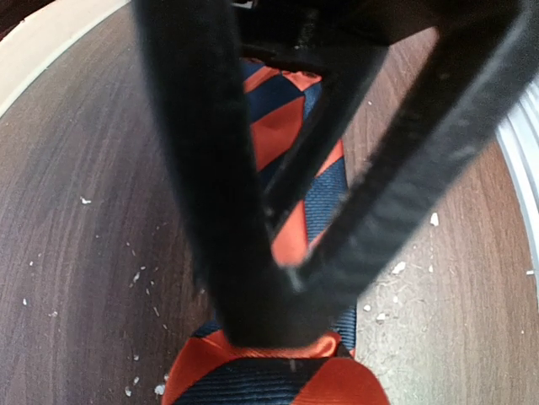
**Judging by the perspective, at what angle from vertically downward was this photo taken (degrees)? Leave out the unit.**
26

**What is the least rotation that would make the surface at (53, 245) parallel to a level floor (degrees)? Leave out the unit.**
0

